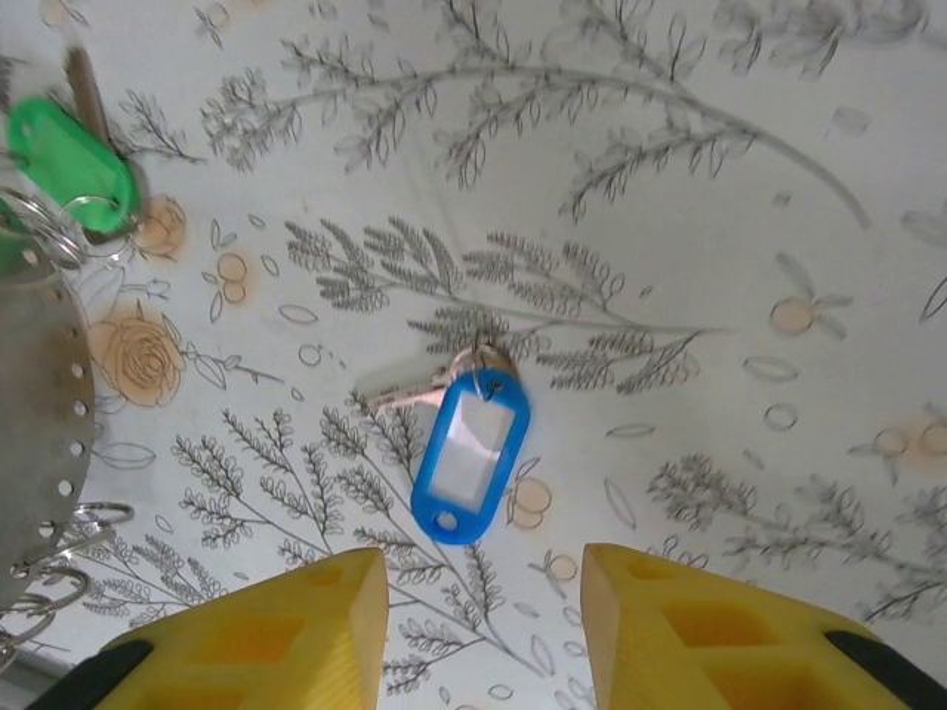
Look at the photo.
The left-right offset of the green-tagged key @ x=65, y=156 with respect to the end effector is 11.5 cm left.
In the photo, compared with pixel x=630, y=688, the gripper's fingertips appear higher.
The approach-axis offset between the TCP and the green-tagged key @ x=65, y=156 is 9.8 cm.
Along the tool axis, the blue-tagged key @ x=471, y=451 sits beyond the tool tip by 5.4 cm.
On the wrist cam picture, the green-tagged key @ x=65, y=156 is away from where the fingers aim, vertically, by 5.5 cm up.
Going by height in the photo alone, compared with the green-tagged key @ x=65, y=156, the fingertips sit lower.
